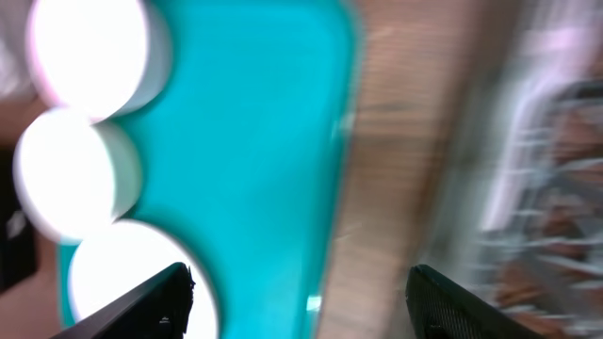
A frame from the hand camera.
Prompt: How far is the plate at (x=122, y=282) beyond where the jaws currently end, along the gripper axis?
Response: Around 7.2 inches to go.

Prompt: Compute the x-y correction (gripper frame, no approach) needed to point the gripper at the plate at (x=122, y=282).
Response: It's 7.8 inches to the left and 7.4 inches down in the gripper's frame.

